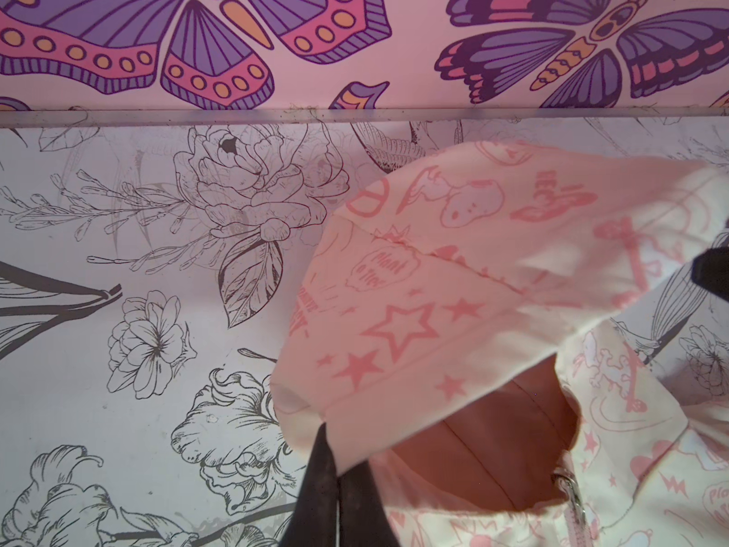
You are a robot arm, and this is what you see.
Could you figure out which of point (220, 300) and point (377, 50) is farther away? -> Point (377, 50)
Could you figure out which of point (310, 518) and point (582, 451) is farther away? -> Point (582, 451)
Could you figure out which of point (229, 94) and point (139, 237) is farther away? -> Point (229, 94)
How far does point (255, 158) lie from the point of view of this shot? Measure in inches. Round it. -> 10 inches
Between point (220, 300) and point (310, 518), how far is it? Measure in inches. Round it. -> 7 inches
